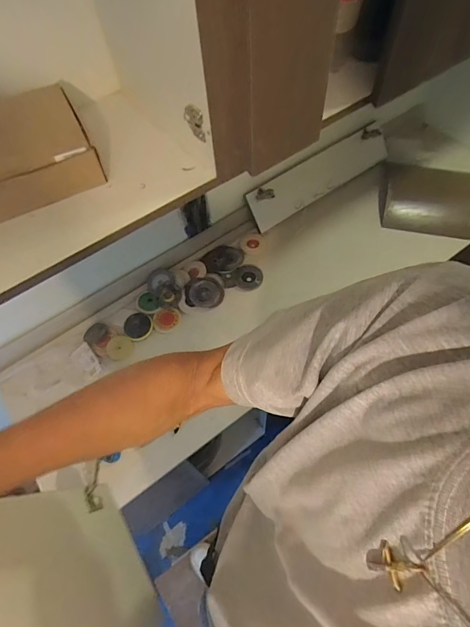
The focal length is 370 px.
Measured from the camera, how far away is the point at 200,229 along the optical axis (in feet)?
4.296

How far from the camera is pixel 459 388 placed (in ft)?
0.635

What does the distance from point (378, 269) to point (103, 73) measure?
1.169 m

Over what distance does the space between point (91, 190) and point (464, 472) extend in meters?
0.655

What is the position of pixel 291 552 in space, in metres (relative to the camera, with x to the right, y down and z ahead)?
(0.046, 0.196, 0.300)

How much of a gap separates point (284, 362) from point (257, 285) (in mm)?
1017

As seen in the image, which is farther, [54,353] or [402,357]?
[54,353]

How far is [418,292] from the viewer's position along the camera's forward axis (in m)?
0.233

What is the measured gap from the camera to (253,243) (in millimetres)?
1390

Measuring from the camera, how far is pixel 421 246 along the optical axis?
57.98 inches

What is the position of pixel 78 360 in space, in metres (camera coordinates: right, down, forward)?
(-0.481, 0.146, 1.123)

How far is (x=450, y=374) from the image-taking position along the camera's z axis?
0.649 ft

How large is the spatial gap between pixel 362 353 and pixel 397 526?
9.6 cm

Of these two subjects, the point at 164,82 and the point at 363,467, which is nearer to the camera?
the point at 363,467

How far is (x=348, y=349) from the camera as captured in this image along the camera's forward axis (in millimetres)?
248

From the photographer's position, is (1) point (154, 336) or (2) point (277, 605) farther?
(1) point (154, 336)

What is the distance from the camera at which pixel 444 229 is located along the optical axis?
1.508 meters

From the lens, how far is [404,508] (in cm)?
18.2

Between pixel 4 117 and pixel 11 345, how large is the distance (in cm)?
75.0

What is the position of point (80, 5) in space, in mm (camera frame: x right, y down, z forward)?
(-275, -550, 653)

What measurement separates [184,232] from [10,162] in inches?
27.60

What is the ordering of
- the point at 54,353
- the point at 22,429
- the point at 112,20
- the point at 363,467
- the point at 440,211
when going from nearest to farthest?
the point at 363,467
the point at 22,429
the point at 112,20
the point at 54,353
the point at 440,211

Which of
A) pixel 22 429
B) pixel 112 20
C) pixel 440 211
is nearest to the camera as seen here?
pixel 22 429
